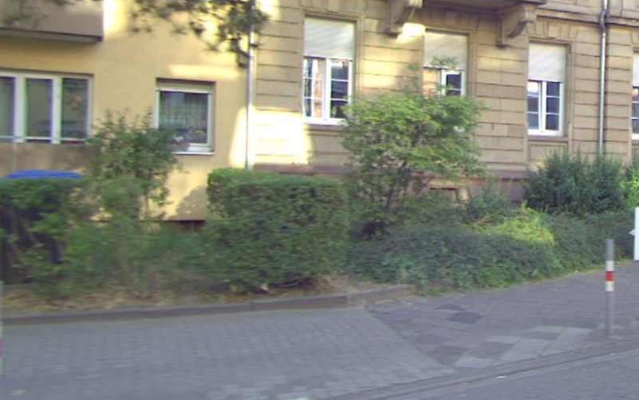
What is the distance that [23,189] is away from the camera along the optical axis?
7.92 meters

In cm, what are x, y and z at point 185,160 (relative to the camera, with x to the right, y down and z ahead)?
(-240, -73, 1544)

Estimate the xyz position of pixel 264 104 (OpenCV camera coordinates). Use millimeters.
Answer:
(-1008, -1784, 15800)

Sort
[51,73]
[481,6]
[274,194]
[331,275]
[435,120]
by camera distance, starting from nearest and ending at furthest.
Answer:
[274,194] < [331,275] < [435,120] < [51,73] < [481,6]

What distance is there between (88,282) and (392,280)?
3168 mm

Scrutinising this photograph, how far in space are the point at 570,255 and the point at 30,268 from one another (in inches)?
283

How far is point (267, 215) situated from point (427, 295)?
84.1 inches

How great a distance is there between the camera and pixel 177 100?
15972mm

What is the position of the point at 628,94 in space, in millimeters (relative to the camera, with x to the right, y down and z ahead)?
(8298, -2735, 20078)

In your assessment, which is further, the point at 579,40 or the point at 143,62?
the point at 579,40

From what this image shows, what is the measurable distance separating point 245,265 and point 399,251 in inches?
84.8

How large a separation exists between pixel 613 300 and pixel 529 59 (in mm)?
9934

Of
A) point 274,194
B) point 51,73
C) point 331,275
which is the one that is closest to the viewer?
point 274,194

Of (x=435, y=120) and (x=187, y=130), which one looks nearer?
(x=435, y=120)

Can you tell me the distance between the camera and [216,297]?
8447 millimetres

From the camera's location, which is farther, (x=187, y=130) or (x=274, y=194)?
(x=187, y=130)

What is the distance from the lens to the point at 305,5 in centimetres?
1603

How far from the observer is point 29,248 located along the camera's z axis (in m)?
8.09

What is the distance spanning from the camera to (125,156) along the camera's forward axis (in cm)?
1322

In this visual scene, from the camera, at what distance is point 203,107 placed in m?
15.7

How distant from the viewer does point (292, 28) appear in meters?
15.9

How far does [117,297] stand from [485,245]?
475 centimetres

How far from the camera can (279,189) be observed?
8589 millimetres
